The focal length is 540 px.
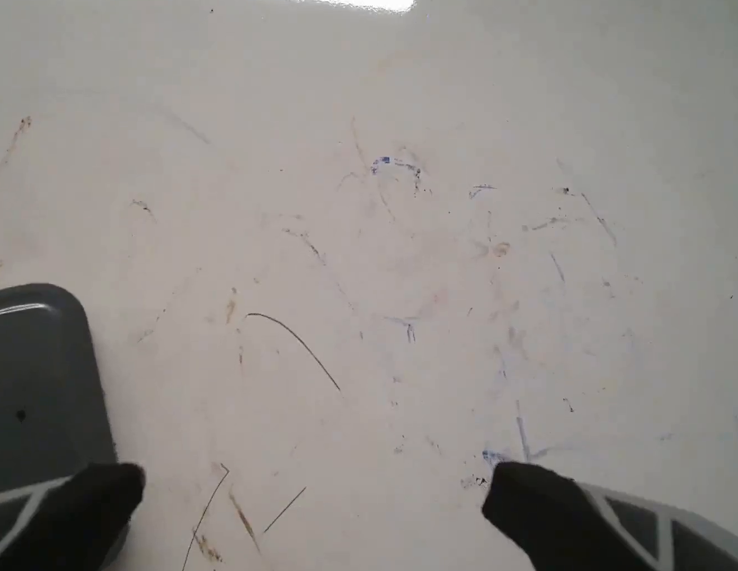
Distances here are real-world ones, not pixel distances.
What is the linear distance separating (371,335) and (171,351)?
0.106 m

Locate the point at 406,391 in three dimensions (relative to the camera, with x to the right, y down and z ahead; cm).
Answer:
(2.1, 5.6, 28.8)

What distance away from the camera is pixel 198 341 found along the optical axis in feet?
0.853

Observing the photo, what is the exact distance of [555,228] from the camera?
1.195ft

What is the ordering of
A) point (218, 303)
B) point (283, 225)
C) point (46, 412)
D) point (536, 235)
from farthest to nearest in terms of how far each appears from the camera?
point (536, 235), point (283, 225), point (218, 303), point (46, 412)

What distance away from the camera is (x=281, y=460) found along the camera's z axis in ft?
0.831

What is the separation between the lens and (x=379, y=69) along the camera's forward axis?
0.361 m

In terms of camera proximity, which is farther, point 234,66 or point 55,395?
point 234,66

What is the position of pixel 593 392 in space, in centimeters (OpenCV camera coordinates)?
(13.8, 6.4, 32.9)

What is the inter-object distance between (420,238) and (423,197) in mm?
28

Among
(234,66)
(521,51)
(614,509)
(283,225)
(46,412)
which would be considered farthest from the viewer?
(521,51)

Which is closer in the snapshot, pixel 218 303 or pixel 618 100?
pixel 218 303

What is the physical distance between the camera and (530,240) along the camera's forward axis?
0.353 meters

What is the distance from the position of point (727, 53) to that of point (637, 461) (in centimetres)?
45.3

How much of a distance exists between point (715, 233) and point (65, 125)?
461 millimetres

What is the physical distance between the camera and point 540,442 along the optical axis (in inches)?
12.00

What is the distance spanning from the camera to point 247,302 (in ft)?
0.906

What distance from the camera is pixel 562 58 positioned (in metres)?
0.430

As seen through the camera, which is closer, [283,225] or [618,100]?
[283,225]

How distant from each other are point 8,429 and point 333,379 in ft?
0.498

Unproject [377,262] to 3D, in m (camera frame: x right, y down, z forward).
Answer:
(0.006, -0.014, 0.310)

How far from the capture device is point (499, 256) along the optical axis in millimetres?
340

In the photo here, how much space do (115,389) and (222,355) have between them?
5.3cm
